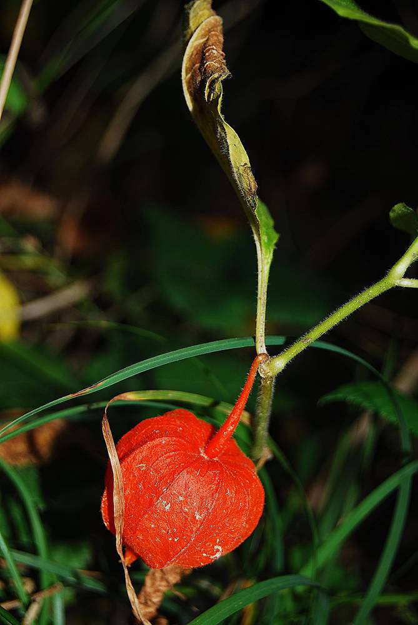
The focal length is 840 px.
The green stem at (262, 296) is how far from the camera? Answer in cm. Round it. About 24 cm
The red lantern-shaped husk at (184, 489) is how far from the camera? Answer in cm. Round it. About 22 cm
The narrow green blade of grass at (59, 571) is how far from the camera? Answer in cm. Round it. About 28 cm
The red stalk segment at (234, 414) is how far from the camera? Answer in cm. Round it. About 22 cm
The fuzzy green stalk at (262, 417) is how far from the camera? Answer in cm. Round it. About 24 cm
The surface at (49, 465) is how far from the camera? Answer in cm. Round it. About 37 cm
